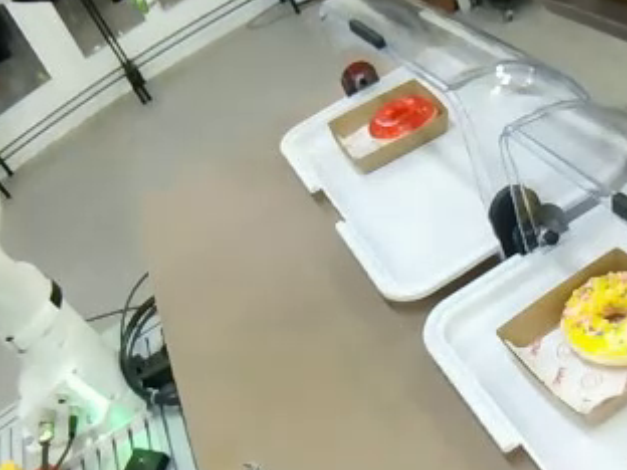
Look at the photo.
Query: At what distance from the camera does the spot at pixel <453, 400> appear?
Result: 24.5 inches.
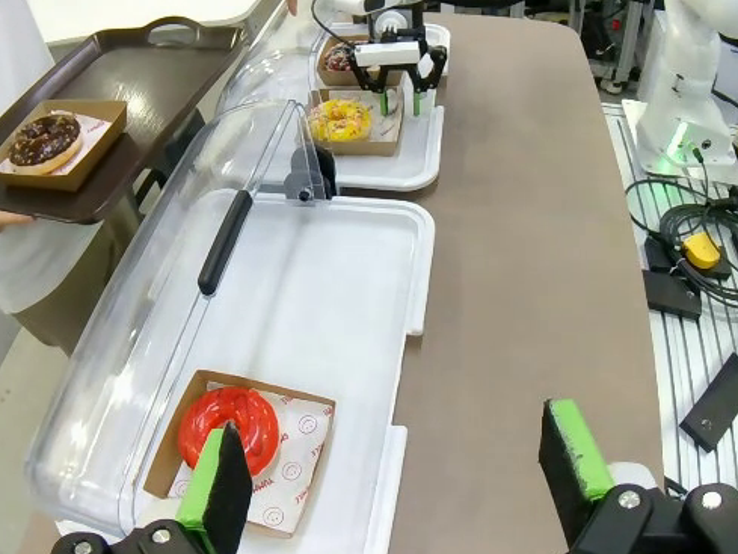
Query: At what distance from the camera does the spot at pixel <234, 411> appear?
Result: 18.6 inches.
